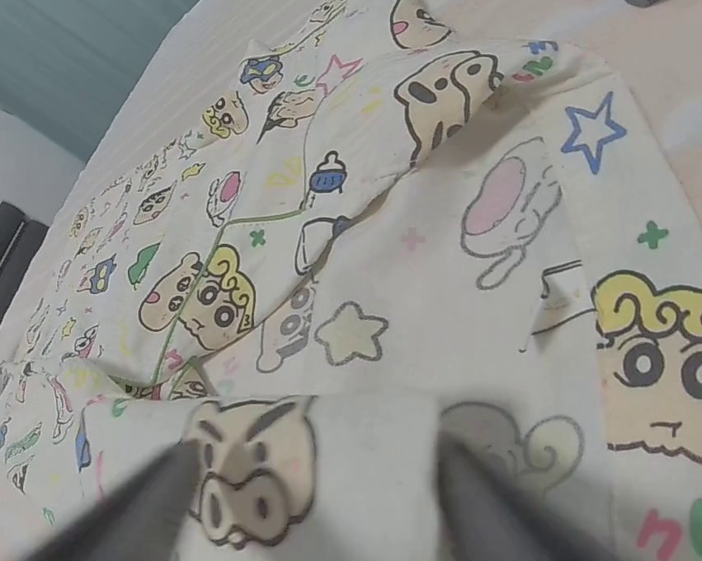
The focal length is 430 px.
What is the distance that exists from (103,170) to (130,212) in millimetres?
337

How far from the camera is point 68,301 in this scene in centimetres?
37.1

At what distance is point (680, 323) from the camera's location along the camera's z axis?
3.15 inches

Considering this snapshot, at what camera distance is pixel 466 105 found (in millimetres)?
127

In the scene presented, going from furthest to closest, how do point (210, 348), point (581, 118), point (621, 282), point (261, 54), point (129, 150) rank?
point (129, 150)
point (261, 54)
point (210, 348)
point (581, 118)
point (621, 282)

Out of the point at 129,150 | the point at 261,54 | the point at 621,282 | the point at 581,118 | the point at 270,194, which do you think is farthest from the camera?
the point at 129,150

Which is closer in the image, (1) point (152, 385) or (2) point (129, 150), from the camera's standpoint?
(1) point (152, 385)

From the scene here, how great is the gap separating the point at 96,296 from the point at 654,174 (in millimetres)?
369

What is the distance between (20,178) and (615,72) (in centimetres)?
252.7

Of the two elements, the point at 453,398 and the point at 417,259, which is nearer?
the point at 453,398

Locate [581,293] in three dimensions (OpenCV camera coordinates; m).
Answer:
(0.056, 0.004, 0.098)

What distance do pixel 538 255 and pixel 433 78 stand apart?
67 mm

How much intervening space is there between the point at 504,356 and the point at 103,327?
0.893ft

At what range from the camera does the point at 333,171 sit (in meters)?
0.16

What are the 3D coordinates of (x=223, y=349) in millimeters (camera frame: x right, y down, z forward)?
(-53, 30, 174)

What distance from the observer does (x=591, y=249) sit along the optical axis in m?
0.10

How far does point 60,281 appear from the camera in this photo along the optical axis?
44.5 centimetres

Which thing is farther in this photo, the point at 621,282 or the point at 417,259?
the point at 417,259

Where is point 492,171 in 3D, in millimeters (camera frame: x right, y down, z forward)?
(48, -35, 136)

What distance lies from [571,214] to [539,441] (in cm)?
5.9

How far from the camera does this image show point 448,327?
0.12 m

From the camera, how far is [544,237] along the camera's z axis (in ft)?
0.37

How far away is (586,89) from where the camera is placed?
11.9 centimetres
